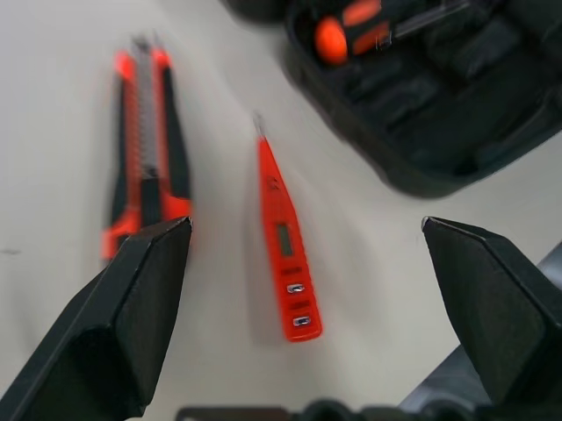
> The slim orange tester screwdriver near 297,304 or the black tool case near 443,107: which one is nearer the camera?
slim orange tester screwdriver
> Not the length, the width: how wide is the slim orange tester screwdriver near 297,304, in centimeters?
1.6
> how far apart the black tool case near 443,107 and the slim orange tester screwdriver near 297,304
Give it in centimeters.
14.4
